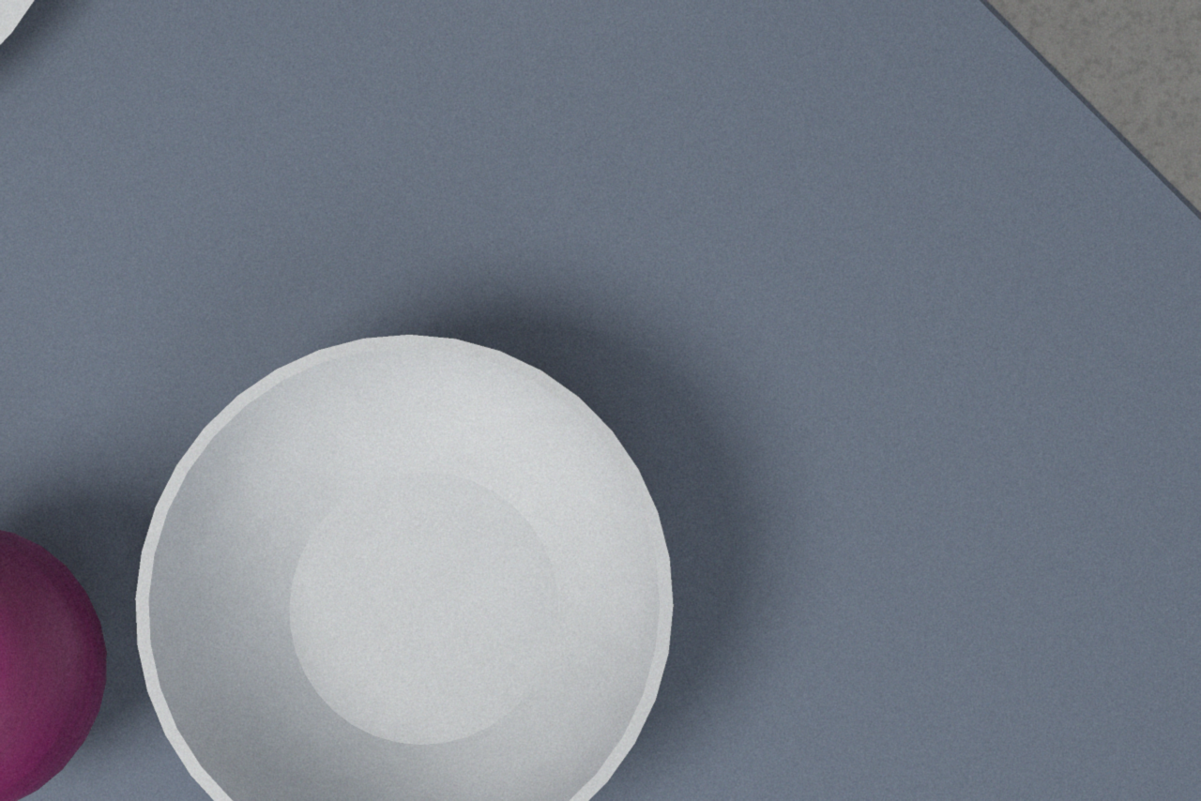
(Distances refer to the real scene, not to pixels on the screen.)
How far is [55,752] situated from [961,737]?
8.29 inches

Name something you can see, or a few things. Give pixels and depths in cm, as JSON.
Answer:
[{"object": "bowl", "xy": [404, 584], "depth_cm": 52.0}]

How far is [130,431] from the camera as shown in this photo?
534mm

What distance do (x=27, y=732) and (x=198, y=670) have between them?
0.045m

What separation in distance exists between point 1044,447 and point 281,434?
184 millimetres

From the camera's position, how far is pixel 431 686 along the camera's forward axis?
516 millimetres

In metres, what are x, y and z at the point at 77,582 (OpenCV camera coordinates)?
(-0.121, 0.042, 0.497)

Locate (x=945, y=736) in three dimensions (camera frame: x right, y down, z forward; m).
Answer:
(0.082, 0.080, 0.511)

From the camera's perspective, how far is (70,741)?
485 millimetres

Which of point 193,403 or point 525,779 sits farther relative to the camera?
point 193,403

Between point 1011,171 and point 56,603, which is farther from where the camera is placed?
point 1011,171

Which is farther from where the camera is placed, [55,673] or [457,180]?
[457,180]

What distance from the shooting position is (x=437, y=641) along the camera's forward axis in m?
0.518

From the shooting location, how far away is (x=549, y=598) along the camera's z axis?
51.7 cm

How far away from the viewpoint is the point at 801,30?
536 millimetres

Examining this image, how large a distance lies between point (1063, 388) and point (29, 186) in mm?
264

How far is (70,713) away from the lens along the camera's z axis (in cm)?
48.1

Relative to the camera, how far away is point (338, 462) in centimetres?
52.0
